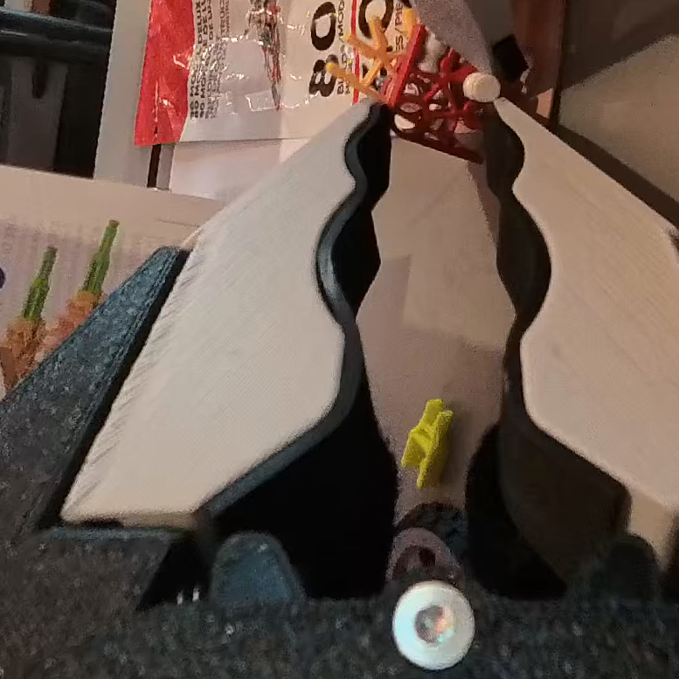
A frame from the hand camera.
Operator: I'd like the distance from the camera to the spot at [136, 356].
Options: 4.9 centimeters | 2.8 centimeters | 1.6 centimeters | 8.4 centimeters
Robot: 8.4 centimeters
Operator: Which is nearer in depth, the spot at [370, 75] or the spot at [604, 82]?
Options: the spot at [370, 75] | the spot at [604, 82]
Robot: the spot at [604, 82]
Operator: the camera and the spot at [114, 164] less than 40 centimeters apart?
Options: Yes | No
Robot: No
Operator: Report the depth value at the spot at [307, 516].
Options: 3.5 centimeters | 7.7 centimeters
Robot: 7.7 centimeters
